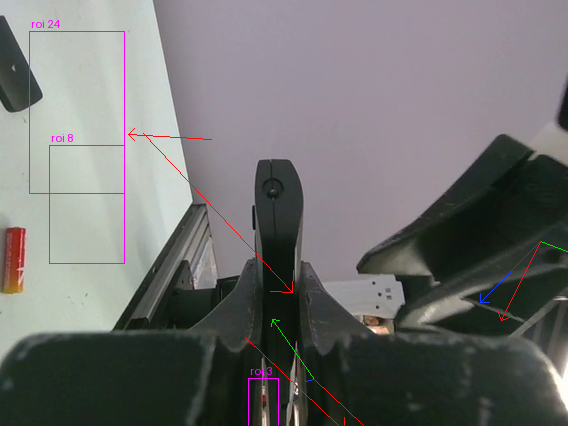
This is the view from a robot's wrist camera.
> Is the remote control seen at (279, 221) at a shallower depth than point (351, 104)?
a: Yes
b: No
a
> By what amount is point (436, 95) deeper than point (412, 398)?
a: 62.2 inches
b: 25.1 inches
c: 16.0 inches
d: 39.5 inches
b
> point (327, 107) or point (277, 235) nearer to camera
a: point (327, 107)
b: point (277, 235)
b
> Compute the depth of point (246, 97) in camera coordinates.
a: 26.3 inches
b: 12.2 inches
a
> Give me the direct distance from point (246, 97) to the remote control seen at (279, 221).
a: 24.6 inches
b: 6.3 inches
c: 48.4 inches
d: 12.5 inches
a
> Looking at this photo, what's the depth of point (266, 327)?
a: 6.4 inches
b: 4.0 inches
b
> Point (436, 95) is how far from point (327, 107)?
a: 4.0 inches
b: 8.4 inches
b
